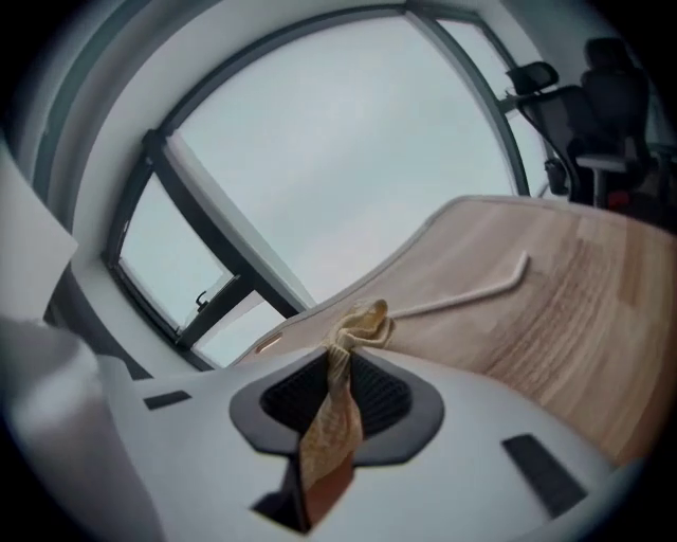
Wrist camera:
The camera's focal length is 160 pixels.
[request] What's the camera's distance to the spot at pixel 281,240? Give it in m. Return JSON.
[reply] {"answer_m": 0.691}
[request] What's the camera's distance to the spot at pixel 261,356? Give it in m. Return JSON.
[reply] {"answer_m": 0.369}
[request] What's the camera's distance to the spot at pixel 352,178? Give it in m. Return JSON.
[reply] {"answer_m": 0.631}
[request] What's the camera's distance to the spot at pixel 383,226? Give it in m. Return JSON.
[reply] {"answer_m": 0.719}
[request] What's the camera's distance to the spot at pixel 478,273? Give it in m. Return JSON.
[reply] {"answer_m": 0.181}
